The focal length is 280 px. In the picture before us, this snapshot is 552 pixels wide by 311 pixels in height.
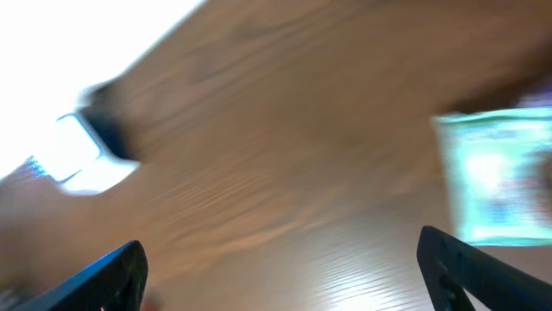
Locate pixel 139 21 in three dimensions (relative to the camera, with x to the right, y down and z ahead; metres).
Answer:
(-0.191, -0.189, 0.395)

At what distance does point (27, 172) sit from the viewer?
591mm

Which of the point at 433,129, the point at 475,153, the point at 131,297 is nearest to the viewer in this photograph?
the point at 131,297

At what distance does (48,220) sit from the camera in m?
0.564

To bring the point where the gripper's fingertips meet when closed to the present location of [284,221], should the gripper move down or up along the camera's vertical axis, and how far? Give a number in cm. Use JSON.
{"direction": "down", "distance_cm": 4.9}

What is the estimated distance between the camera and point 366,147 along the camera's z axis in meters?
0.308

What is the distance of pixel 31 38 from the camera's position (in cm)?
35.4

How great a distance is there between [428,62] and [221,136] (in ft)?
0.853

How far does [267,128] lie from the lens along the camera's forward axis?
0.356 metres

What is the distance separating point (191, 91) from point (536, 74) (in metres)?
0.387

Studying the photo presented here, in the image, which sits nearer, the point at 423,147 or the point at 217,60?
the point at 423,147

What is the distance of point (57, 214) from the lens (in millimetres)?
552

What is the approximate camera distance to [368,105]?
1.002 feet

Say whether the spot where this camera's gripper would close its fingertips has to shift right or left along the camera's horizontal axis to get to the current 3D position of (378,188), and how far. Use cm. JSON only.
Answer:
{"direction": "right", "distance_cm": 11.4}

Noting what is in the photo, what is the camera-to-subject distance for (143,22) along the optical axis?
400 mm

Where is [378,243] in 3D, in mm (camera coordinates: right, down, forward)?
(115, 98, 307)

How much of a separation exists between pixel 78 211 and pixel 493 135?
0.637 meters

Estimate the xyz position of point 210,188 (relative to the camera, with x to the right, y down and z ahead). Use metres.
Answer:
(-0.090, 0.049, 0.396)

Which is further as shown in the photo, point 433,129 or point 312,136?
point 312,136

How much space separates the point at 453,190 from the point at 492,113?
7.9cm

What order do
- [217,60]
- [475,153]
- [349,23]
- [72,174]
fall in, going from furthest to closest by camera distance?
[72,174] > [217,60] > [349,23] > [475,153]

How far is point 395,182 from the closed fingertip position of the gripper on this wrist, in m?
0.240

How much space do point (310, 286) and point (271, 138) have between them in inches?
7.39

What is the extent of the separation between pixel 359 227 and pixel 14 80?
518 millimetres

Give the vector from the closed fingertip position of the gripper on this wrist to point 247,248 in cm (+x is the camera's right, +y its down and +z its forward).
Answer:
(-3.4, 9.1, 27.9)

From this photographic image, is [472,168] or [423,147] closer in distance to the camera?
[472,168]

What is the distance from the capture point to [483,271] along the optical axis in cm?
6.6
